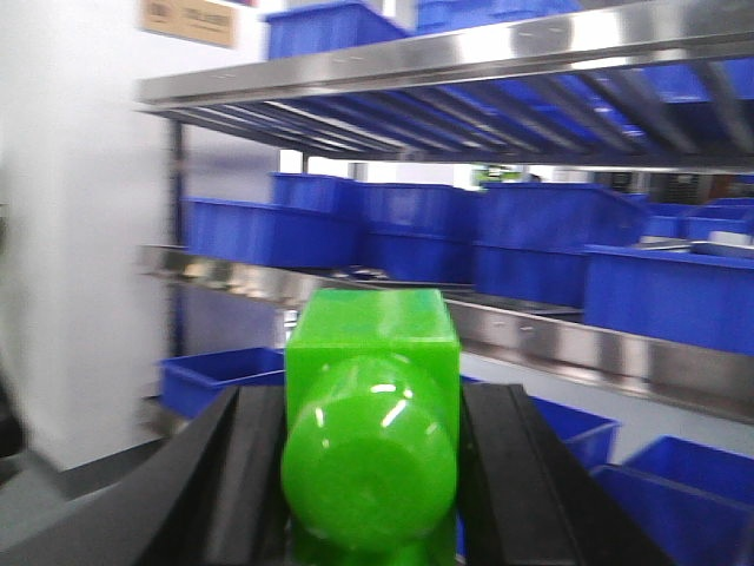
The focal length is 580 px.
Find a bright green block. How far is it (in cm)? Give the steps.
Pixel: (371, 413)
Endpoints: (286, 427), (458, 427)
Size in the image = 458 - 286 = 172 px
Physical size: about 2.8 cm
Depth = focal length * physical size / size in the image = 580 * 2.8 / 172 = 9.4 cm
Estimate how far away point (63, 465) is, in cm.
201.6
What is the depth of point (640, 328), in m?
1.059
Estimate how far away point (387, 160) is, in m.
2.264
